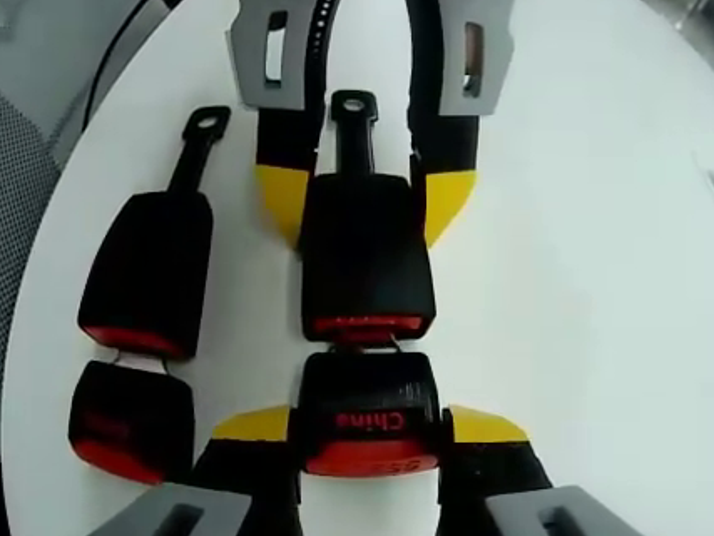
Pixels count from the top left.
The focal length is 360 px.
<question>Estimate the distance that separates the point at 358,438 and the point at 647,196. Use m.</question>
<answer>Roughly 0.287 m.</answer>
<question>Tell me the distance from the viewpoint to the point at 358,438. Use m.</question>
<answer>Its depth is about 0.111 m.</answer>
<question>Tell me how much more distant the point at 208,331 is than the point at 425,54. Use m.</question>
<answer>Approximately 0.039 m.</answer>
<question>Okay, the point at 464,257 versus the point at 194,348: which one's closer to the camera?</question>
<answer>It looks like the point at 194,348 is nearer.</answer>
<question>Depth of the point at 495,476 from the viewer (m)?</question>
<answer>It's about 0.069 m away.</answer>
<question>How far is the point at 647,196 from me, looking through this camera (m)?</question>
<answer>It's roughly 0.216 m from the lens.</answer>
<question>Estimate the true distance between the point at 194,348 and the point at 425,54. Use m.</question>
<answer>Roughly 0.144 m.</answer>
